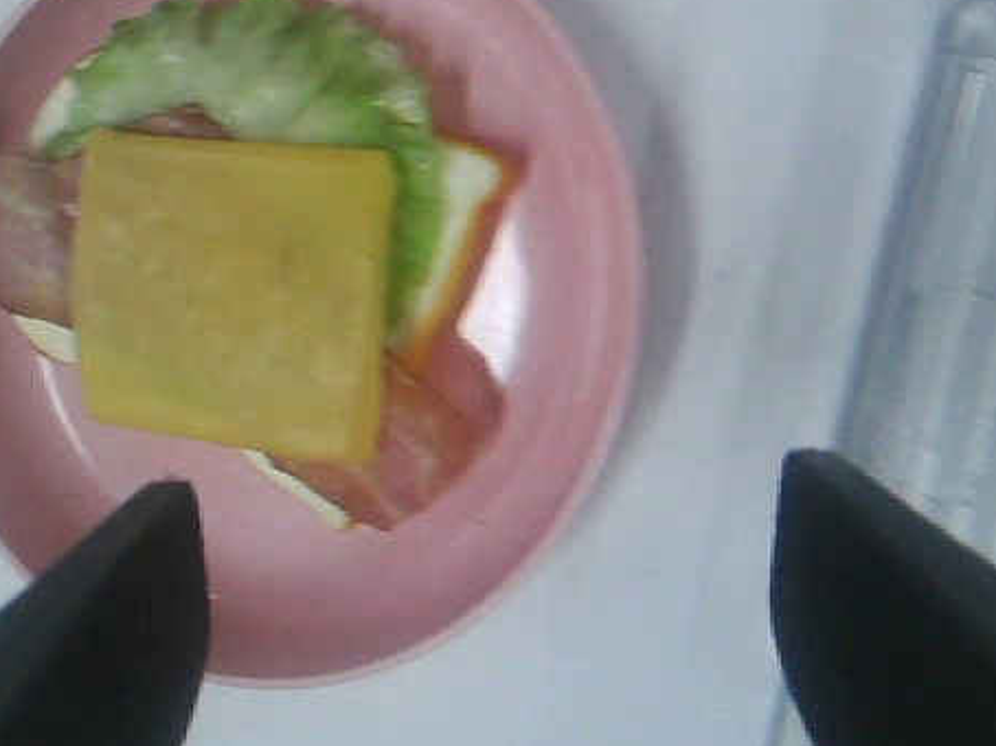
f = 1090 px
Should the operator aim the camera further left or right to frame the plate at column 319, row 602 in the middle? -> left
Which way must the camera pan, right or left, for the plate at column 319, row 602 to arrive at the middle of the frame? -> left
